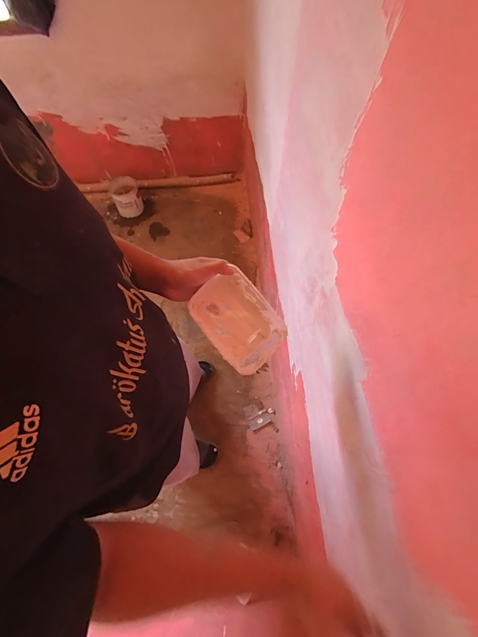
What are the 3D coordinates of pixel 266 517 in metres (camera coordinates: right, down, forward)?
(0.113, 0.814, 1.241)

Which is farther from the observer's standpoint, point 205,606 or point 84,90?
point 84,90

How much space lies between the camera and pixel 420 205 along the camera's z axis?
29.7 cm

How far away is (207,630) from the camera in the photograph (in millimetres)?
873

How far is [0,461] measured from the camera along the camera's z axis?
0.179 metres

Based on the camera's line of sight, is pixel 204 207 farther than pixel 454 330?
Yes

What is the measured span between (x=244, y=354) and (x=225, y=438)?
0.987 meters

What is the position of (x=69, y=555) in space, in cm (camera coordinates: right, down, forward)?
(-16.5, 23.1, 29.5)

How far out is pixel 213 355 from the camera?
165.1 cm

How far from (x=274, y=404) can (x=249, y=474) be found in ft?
1.100

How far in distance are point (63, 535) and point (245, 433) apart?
1212mm

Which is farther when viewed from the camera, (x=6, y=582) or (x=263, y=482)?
(x=263, y=482)

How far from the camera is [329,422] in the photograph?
0.631m

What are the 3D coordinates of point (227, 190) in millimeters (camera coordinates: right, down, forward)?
(-87, -975, 2297)

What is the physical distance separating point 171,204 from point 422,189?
2.182 metres

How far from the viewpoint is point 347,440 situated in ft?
1.746

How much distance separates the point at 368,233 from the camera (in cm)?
39.8

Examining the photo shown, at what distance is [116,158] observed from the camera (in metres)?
2.148

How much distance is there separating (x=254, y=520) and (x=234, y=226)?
5.651ft

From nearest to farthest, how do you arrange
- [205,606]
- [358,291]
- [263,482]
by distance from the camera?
[358,291]
[205,606]
[263,482]

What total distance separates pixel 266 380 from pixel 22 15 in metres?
2.112

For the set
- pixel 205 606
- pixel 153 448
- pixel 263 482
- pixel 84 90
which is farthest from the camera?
pixel 84 90

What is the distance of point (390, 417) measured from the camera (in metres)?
0.372
